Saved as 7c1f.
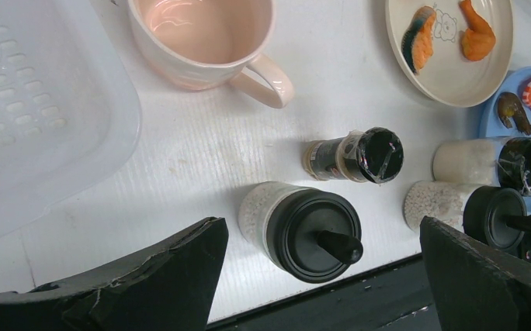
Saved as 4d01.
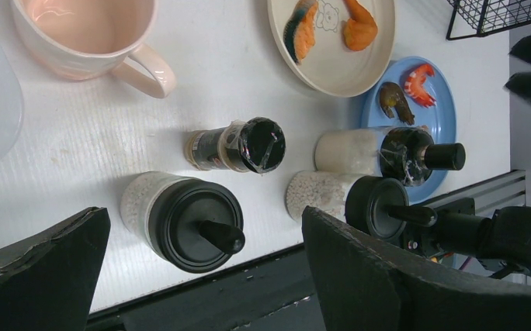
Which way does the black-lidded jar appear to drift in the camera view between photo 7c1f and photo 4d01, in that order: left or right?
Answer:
Left.
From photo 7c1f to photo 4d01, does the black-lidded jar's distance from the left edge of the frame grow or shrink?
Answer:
Shrink.
